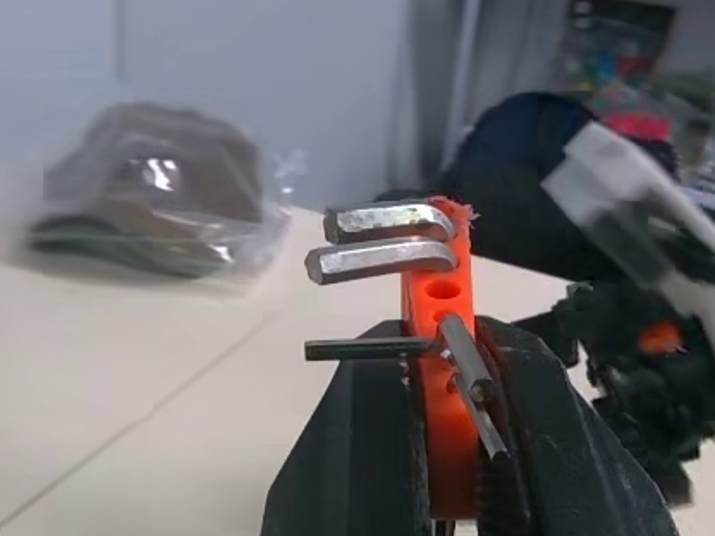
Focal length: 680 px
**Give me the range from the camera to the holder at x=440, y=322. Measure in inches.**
approx. 3.3 in

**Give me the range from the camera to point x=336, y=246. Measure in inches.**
approx. 3.4 in

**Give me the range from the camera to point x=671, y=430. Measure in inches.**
approx. 8.3 in

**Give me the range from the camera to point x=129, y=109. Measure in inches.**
approx. 22.6 in

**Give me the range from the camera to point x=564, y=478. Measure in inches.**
approx. 2.5 in

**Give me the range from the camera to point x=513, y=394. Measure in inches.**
approx. 2.9 in

